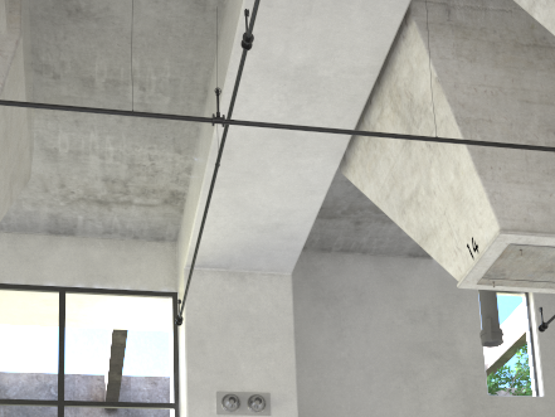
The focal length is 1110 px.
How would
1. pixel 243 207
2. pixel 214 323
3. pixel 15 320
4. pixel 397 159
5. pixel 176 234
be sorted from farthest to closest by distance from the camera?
pixel 15 320 → pixel 176 234 → pixel 214 323 → pixel 243 207 → pixel 397 159

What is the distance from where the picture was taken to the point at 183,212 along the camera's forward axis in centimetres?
1488

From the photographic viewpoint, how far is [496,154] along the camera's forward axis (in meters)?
9.88

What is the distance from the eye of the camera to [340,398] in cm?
1496

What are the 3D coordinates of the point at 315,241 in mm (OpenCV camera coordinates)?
(524, 452, 15696)

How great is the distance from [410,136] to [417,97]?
47.6 inches

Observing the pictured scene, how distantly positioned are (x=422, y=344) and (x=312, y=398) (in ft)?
6.04

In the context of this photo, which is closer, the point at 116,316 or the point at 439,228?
the point at 439,228

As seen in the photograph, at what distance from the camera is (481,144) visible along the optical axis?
31.4ft

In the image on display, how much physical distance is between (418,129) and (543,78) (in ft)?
3.98

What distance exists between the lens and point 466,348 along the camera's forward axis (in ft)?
51.4

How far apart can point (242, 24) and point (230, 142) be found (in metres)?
1.90

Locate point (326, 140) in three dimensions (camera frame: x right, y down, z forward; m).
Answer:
(0.52, -0.69, 12.02)

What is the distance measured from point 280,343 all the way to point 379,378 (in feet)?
5.71

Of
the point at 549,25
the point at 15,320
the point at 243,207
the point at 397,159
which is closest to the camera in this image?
the point at 549,25

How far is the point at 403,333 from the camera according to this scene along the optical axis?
15.6 metres

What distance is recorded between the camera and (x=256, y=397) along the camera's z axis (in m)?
13.8

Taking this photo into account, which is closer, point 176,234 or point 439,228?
point 439,228

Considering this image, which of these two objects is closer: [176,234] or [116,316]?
[176,234]

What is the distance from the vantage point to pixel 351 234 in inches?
612

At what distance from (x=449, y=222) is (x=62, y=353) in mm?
6282

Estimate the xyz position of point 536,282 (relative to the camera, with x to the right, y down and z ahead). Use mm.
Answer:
(2431, 667, 10370)

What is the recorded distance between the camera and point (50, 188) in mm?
14287
